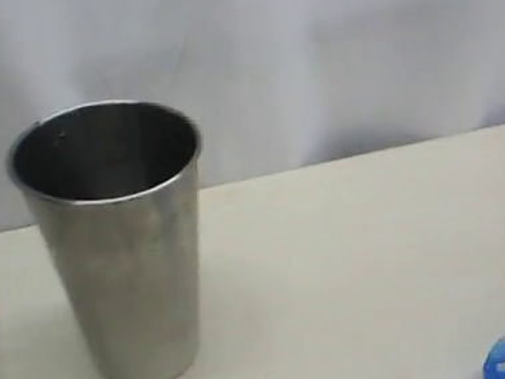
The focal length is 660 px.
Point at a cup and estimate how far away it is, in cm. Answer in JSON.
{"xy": [103, 172], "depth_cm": 35.7}
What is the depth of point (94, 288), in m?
0.31
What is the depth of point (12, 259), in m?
0.46
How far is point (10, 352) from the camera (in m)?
0.39
